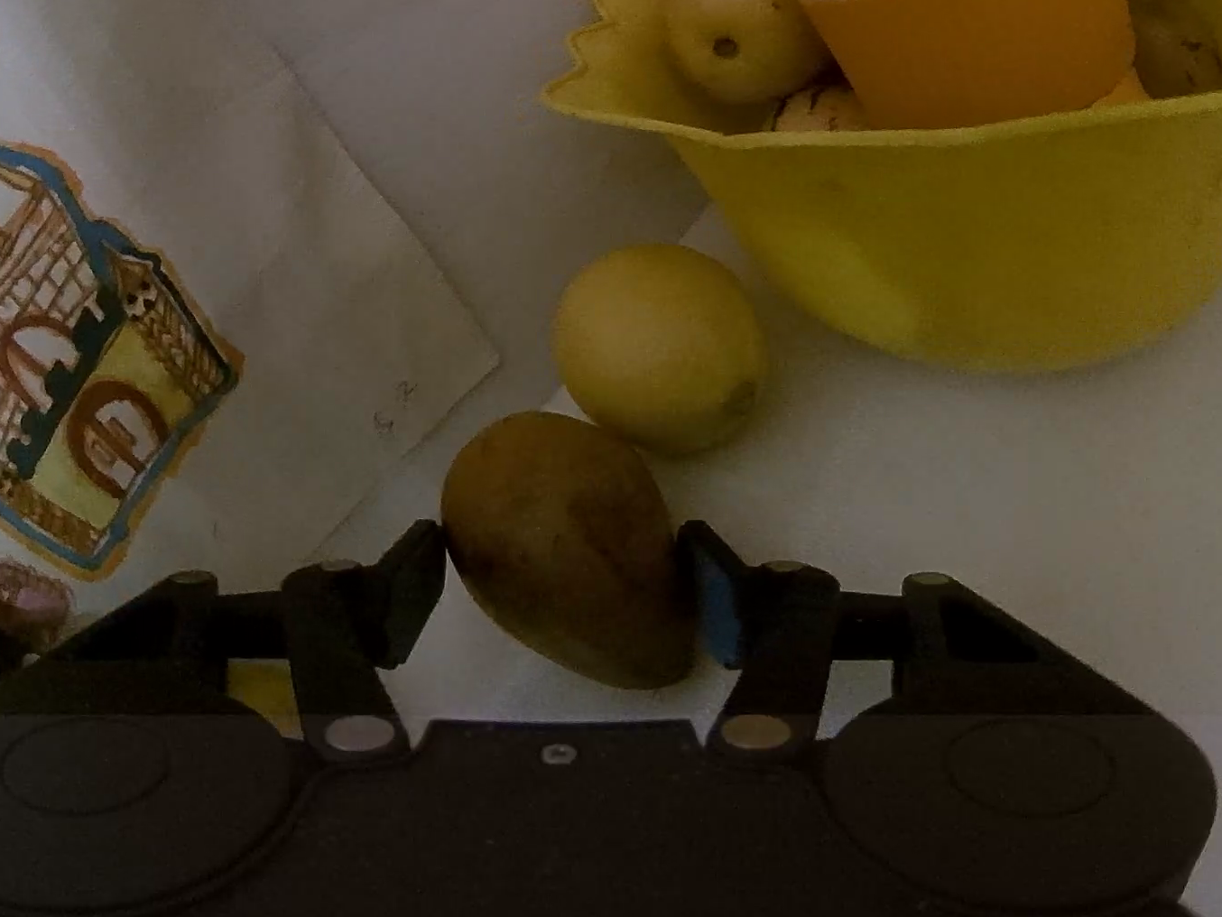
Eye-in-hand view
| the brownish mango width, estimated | 0.043 m. |
